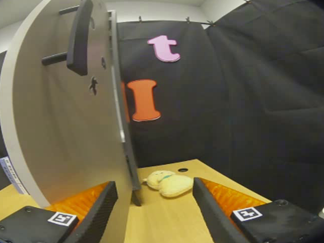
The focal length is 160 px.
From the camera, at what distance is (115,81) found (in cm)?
49.8

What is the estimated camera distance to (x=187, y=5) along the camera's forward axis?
1.574 meters

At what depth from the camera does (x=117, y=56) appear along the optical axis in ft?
1.660

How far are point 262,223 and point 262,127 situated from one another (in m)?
1.182

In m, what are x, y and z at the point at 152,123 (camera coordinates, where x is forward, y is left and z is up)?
(1.159, 0.067, -0.014)

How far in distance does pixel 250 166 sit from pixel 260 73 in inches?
31.74

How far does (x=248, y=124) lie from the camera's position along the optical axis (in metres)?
1.130

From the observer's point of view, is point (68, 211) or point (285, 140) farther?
point (285, 140)

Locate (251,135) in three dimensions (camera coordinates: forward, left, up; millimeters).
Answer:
(1117, -677, -118)

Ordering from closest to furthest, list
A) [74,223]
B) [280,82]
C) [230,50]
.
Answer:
[74,223] < [280,82] < [230,50]

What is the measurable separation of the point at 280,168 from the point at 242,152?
35.4cm

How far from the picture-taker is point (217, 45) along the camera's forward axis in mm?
1250

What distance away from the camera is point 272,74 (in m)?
0.917

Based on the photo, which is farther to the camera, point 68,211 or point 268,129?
point 268,129

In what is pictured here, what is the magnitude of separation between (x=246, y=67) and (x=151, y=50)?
2.425 feet

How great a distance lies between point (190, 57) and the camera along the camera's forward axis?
3.970ft

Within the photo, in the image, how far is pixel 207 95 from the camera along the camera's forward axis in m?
1.222

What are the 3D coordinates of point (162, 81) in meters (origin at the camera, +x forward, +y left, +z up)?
(1.165, -0.006, 0.333)

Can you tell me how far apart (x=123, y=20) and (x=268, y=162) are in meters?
2.007

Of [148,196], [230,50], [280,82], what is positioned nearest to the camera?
[148,196]

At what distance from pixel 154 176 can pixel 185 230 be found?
0.368 metres

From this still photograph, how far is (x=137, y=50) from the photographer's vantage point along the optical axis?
3.710 feet

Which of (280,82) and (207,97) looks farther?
(207,97)
